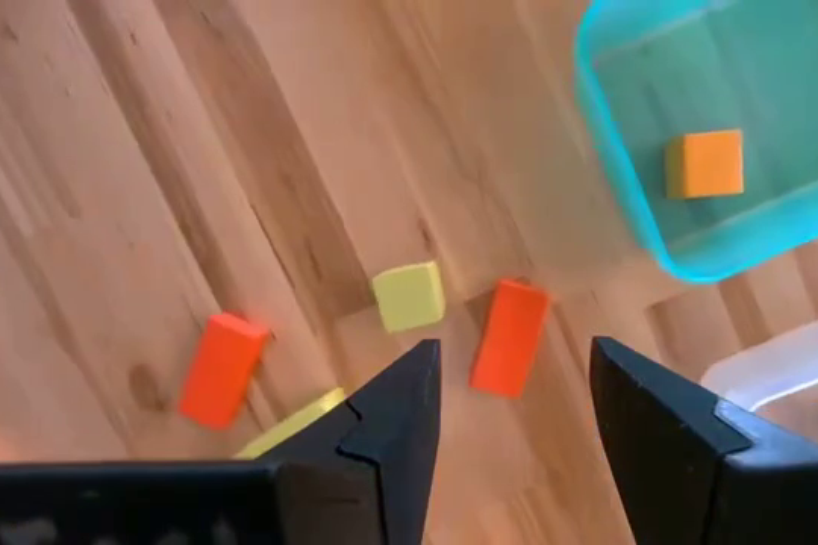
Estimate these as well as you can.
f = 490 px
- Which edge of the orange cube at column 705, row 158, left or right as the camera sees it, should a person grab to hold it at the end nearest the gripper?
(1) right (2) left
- 2
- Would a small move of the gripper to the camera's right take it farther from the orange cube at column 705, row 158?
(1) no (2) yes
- 1
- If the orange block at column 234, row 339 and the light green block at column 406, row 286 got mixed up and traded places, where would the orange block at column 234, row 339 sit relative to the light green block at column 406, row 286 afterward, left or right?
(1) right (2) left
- 1
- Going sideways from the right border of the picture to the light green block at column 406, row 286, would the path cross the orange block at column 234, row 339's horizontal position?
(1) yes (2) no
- 2
